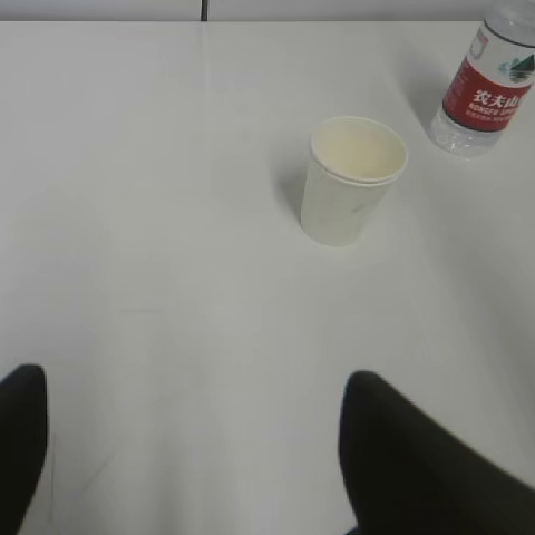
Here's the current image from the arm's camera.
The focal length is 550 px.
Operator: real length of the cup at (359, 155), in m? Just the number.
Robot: 0.098
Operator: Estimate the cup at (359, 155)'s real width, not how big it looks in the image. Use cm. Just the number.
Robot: 5.9
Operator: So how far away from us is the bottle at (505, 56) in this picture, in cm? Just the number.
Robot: 43.2
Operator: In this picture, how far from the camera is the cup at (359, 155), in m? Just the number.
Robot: 0.433
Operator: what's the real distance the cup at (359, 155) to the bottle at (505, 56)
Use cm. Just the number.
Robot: 13.7
